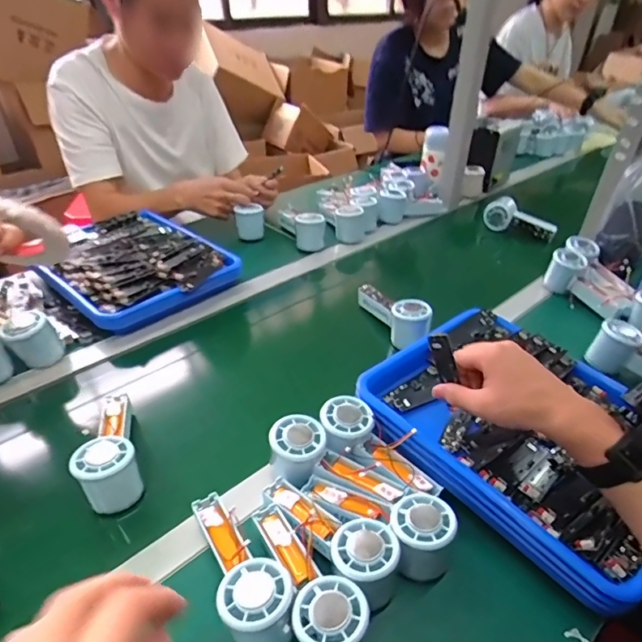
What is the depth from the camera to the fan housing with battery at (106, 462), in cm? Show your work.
Edges: (107, 399), (125, 511)
Real size across the view: about 12.5 cm
Size in pixels = sqrt((125 - 107)^2 + (511 - 399)^2) = 113 px
Focal length: about 460 px
Distance from the camera = focal length * real size / size in pixels = 460 * 12.5 / 113 = 50.9 cm
